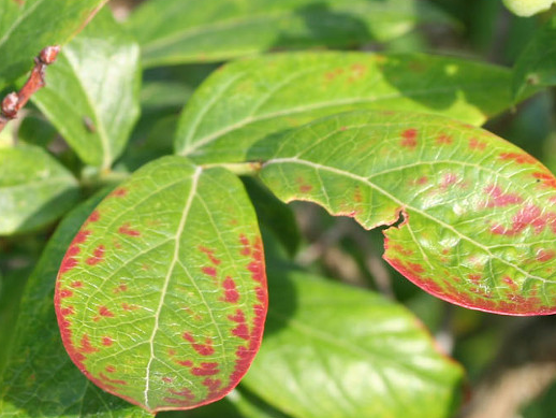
Looking at the dark green leaf near 333,90 and the leaf with red margin near 165,287, the camera sits closer to the leaf with red margin.
Comparing the point at 232,103 and the point at 126,267, the smaller distance from the camera belongs to the point at 126,267.
The distance between the lens and the point at 479,216 is 0.16 m.
